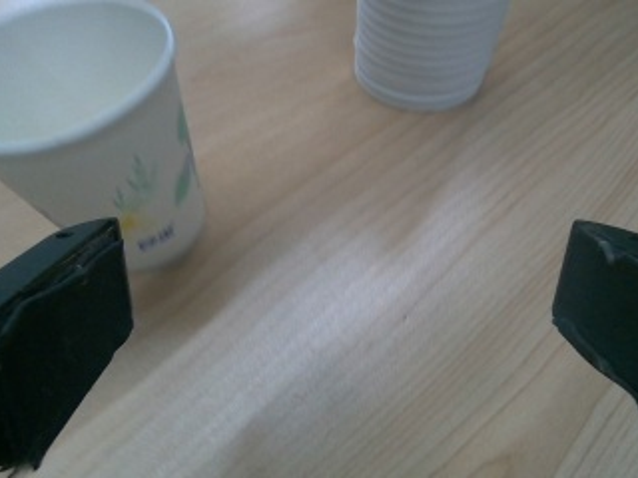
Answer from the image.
Q1. For my depth test, please say which of the spot at pixel [38, 395] and the spot at pixel [373, 271] is the farther object. Reply in plain English.
A1. the spot at pixel [373, 271]

Q2. Distance between the spot at pixel [339, 431] and the spot at pixel [74, 457] please
Reply in plain English.
A2. approx 8.8 cm

Q3. Which has the larger distance to the camera, the spot at pixel [339, 431] or the spot at pixel [204, 182]? Reply in plain English.
A3. The spot at pixel [204, 182] is the farther one.

Q4. Quick check: how far is the spot at pixel [204, 182] from the spot at pixel [331, 80]? Reply in plain English.
A4. Close to 9.6 cm.

Q5. Find the distance between the spot at pixel [331, 80] and the camera. Reply in plain English.
A5. Around 24.4 cm.

Q6. Distance of the spot at pixel [74, 457] from the lens? Reply in plain English.
A6. 14.1 cm from the camera.

Q7. Estimate depth: the spot at pixel [591, 30]. Reply in plain English.
A7. Somewhere near 26.5 cm.

